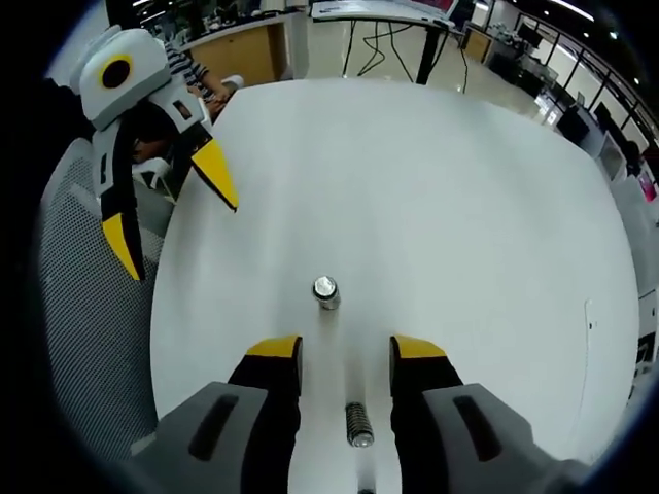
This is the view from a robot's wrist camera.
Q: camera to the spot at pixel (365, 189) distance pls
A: about 21.7 cm
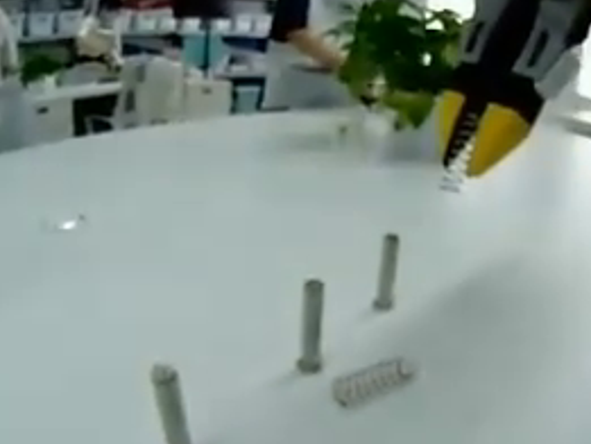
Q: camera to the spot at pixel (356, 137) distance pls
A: about 96.0 cm
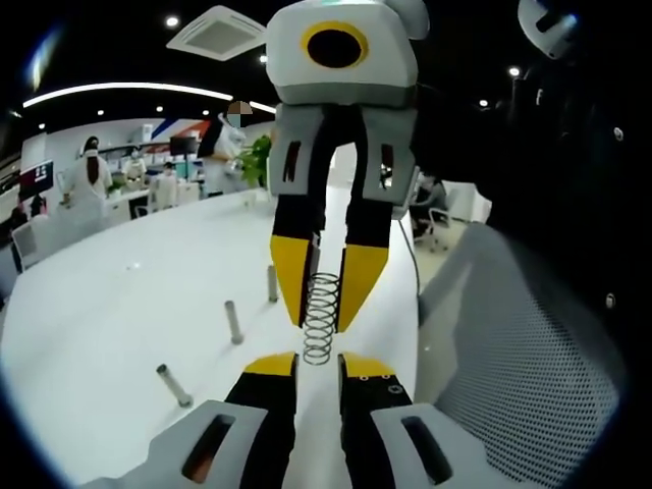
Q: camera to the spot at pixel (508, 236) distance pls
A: about 19.8 cm
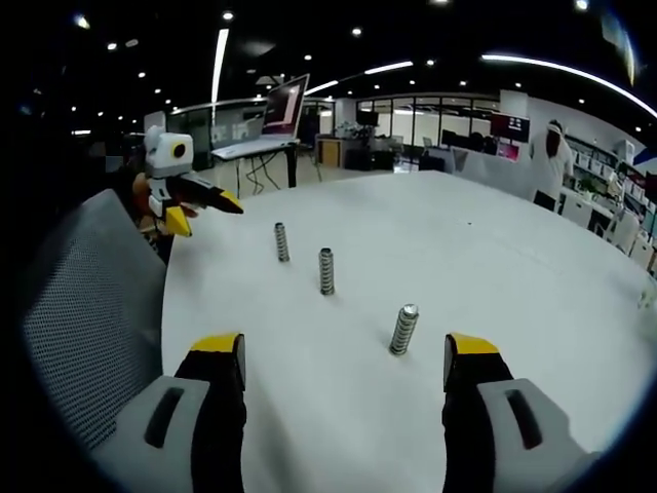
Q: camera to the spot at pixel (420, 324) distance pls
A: about 20.8 cm
